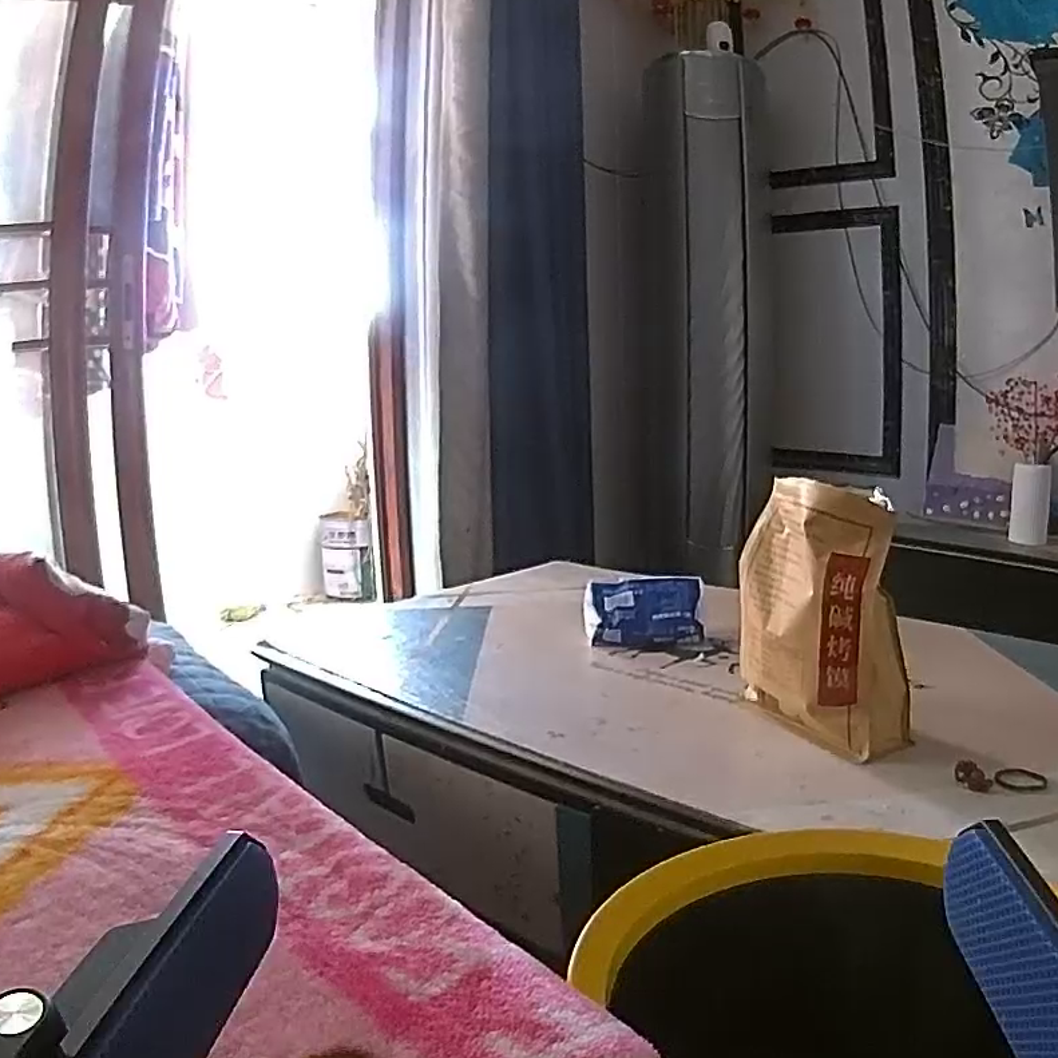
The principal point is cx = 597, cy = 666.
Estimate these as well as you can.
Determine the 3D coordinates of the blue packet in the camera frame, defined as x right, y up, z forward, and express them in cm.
(3.3, 1.4, 111.6)
